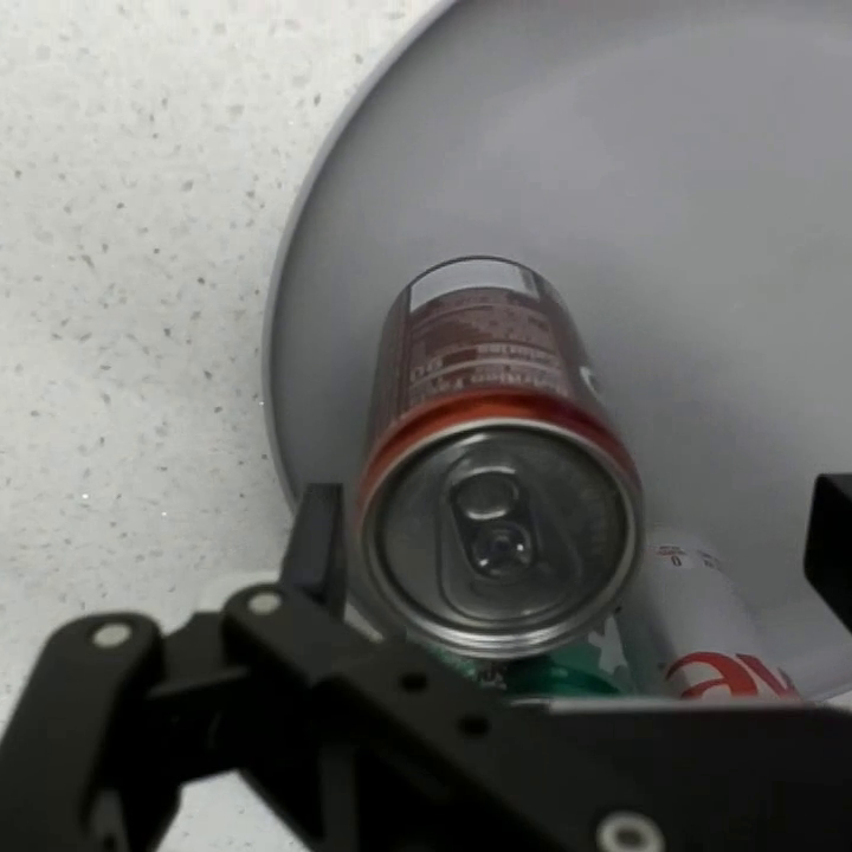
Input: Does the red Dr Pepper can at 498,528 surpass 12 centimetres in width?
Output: No
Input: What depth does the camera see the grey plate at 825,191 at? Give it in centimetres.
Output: ~23.9 centimetres
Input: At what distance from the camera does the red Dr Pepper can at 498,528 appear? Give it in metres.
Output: ~0.164 metres
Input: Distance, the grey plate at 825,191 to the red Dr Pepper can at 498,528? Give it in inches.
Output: ~5.9 inches
